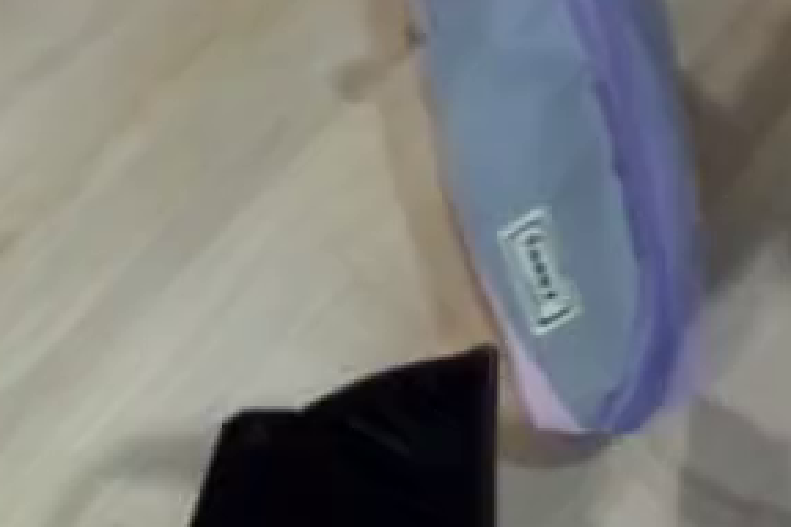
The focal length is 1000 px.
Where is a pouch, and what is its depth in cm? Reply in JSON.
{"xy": [553, 149], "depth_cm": 32.4}
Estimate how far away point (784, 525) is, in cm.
38.2
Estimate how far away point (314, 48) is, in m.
0.402
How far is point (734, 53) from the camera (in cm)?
42.8
